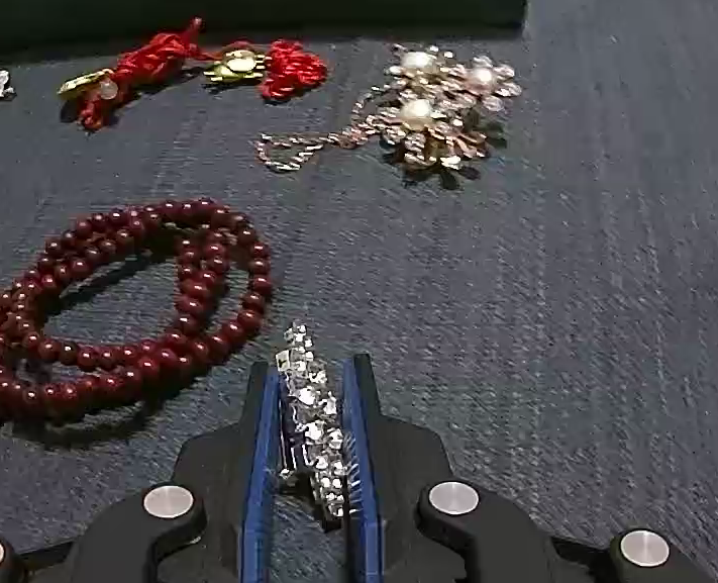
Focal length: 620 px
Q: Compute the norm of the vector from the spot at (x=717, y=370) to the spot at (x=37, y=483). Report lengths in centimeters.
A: 15.7 centimeters
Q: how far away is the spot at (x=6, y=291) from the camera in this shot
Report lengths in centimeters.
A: 13.8 centimeters
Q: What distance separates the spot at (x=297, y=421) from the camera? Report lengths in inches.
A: 4.7 inches
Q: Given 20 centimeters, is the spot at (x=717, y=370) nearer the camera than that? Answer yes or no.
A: Yes
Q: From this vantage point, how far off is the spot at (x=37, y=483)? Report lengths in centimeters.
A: 11.9 centimeters
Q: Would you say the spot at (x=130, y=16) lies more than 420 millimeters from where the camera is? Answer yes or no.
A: No
